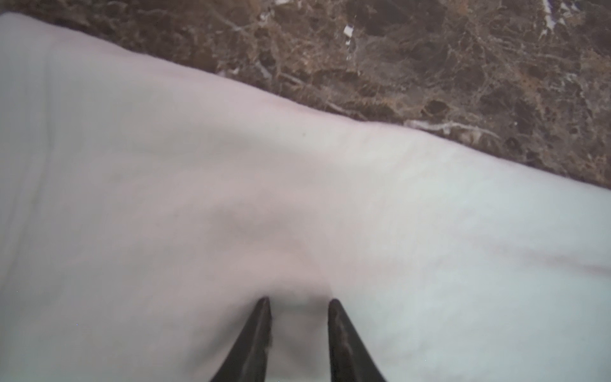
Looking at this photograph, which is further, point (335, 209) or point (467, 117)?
point (467, 117)

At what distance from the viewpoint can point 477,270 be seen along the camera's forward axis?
0.109 meters

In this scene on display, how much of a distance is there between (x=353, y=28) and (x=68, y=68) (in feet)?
0.477

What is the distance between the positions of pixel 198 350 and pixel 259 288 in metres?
0.033

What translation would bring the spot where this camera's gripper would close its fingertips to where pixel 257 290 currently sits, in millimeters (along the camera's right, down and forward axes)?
(-19, -8, 2)

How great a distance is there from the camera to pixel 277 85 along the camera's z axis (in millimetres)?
114

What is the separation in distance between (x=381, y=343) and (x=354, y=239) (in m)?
0.047

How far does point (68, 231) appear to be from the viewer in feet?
0.292

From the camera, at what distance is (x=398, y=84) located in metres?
0.126

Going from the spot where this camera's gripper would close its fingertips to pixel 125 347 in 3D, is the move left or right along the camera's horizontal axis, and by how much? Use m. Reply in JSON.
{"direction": "left", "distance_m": 0.070}

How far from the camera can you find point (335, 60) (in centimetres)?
12.1

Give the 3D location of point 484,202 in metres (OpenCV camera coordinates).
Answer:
(0.104, 0.006, 0.119)

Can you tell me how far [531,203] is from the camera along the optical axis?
124 mm

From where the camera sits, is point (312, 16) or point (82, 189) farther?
point (312, 16)

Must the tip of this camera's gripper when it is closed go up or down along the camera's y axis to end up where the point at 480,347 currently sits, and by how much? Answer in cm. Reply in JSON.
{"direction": "down", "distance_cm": 2.0}

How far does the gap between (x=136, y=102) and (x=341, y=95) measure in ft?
0.334

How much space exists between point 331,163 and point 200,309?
0.285 feet

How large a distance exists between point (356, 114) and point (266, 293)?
9.8 cm

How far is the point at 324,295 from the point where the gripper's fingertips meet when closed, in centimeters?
1.4

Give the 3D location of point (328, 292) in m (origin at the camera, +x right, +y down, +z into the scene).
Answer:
(0.014, 0.046, 0.102)

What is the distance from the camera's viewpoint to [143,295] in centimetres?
9.0

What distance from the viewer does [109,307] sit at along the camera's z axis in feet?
0.287

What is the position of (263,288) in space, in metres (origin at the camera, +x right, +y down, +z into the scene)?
(-0.016, 0.042, 0.098)

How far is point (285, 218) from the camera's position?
0.341 feet

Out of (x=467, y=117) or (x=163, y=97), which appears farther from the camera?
(x=467, y=117)
